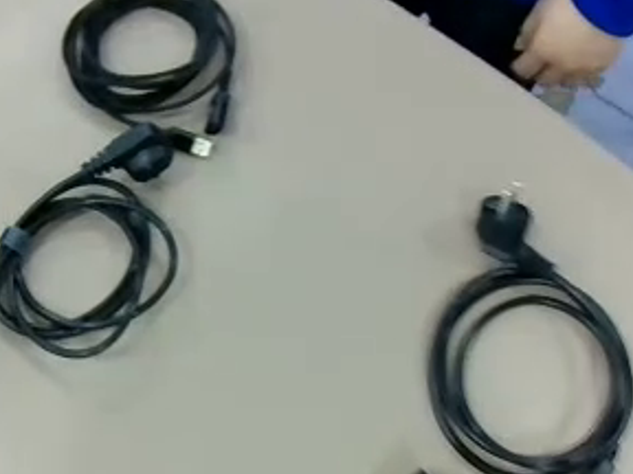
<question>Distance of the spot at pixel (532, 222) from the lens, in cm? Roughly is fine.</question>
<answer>58</answer>
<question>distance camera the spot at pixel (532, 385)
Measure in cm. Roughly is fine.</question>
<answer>53</answer>
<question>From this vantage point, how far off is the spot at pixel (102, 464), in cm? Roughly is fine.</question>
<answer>48</answer>
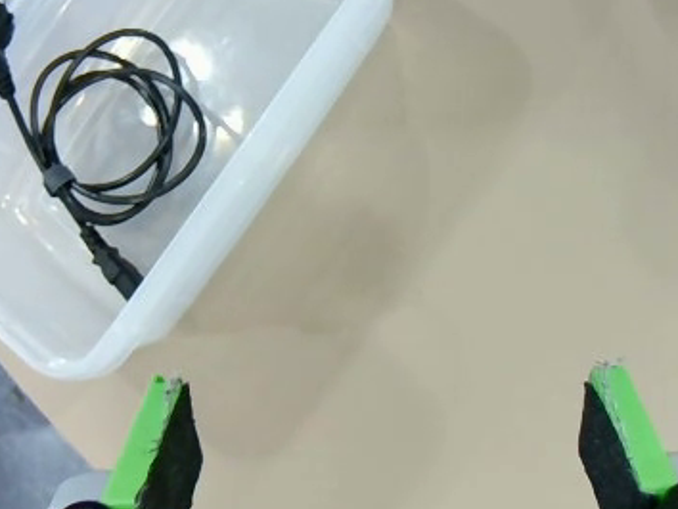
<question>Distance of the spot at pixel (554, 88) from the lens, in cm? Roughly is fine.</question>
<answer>43</answer>
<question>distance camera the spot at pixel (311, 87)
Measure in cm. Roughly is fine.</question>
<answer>36</answer>
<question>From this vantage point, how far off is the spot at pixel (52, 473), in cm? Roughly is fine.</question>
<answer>144</answer>
